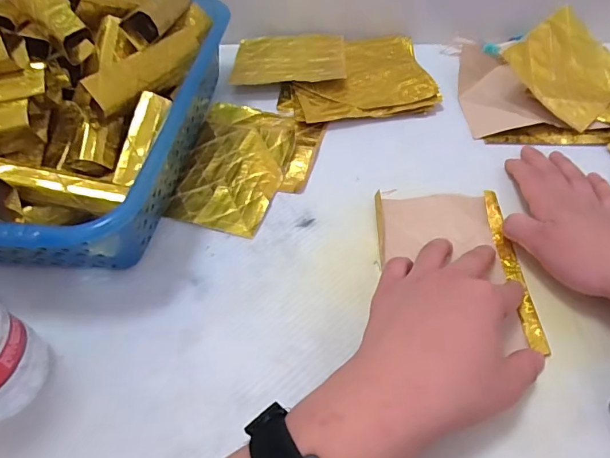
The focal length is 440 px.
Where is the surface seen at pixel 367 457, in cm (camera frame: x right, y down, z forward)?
(2.9, 10.5, 20.2)

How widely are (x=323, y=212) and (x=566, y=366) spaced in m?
0.223

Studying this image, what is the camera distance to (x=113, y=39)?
1.268 feet

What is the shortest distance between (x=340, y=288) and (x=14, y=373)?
0.222 meters

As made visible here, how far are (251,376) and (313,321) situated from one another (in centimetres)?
5.9

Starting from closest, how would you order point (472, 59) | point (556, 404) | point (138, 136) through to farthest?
1. point (556, 404)
2. point (138, 136)
3. point (472, 59)

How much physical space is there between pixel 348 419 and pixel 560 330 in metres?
0.190

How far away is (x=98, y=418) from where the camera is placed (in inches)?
11.98

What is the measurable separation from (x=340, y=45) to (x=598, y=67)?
293mm

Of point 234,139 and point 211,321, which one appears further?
point 234,139

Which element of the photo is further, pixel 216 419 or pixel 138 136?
pixel 138 136

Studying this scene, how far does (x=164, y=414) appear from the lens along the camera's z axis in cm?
30.1

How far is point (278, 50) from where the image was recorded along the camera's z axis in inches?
21.16

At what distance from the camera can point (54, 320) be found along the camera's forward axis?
1.131 feet

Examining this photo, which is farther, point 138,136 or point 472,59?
point 472,59

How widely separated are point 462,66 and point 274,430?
17.76 inches

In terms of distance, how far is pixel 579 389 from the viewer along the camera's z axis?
0.929ft

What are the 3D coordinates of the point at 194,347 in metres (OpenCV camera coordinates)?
(-0.079, 0.085, 0.326)

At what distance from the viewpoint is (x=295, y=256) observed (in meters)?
0.370

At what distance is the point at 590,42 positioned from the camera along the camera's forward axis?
0.467 meters

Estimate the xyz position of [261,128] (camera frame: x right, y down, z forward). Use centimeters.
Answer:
(-4.4, -10.4, 46.3)

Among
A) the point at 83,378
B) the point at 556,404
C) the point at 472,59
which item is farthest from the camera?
the point at 472,59

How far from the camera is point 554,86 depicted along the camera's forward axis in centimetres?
43.6
